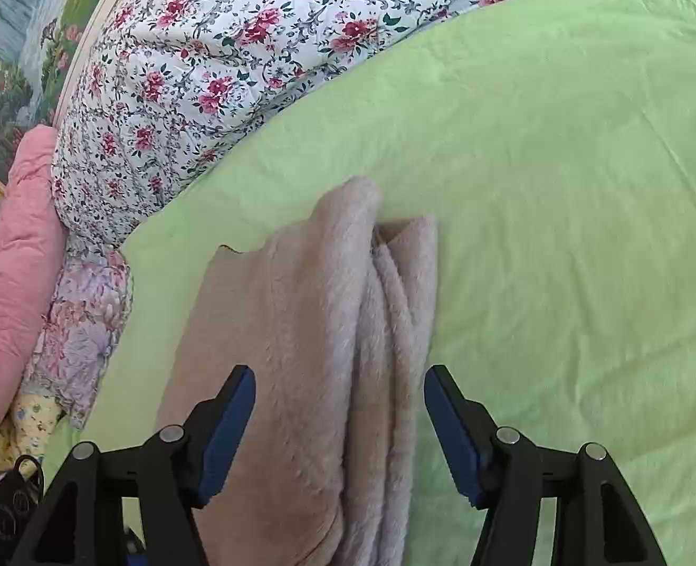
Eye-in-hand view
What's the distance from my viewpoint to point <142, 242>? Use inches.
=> About 22.6 in.
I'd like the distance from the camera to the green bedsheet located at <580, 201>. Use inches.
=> Somewhere near 5.5 in.
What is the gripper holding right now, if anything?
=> The gripper's jaws are open and it is holding nothing.
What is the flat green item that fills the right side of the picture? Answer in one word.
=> Bedsheet
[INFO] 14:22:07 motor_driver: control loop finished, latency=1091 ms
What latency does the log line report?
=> 1091 ms
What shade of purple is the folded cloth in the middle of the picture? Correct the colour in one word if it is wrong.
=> Brown
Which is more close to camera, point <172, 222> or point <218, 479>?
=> Point <218, 479> is closest.
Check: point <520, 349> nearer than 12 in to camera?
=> yep
